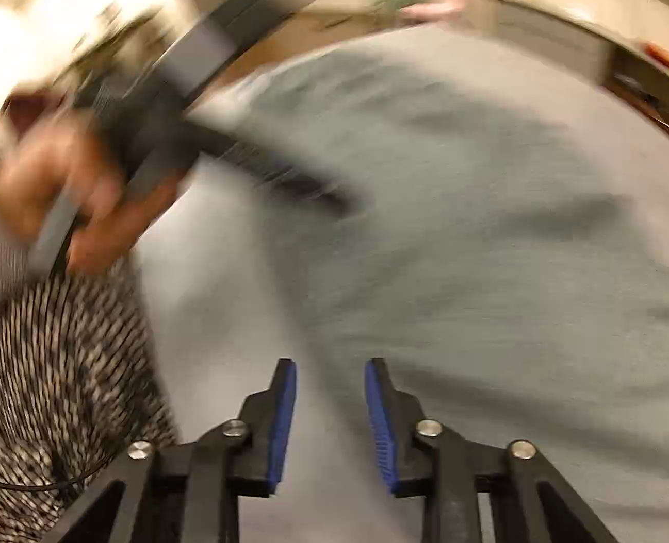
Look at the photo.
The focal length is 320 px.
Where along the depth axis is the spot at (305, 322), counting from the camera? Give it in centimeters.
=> 21.5 centimeters
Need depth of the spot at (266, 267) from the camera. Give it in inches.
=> 9.8 inches
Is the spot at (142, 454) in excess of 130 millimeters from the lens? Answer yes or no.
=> No
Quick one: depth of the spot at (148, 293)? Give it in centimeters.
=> 25.8 centimeters
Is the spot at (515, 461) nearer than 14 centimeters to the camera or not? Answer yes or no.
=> Yes
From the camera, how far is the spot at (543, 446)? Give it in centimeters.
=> 13.7 centimeters
